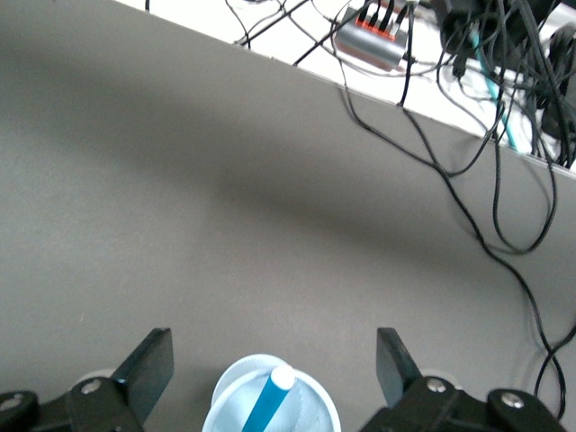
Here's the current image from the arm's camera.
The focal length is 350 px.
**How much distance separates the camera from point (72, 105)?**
Roughly 36.2 centimeters.

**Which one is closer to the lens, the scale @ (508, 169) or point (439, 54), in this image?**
There isn't a scale in this view.

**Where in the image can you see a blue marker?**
(267, 401)

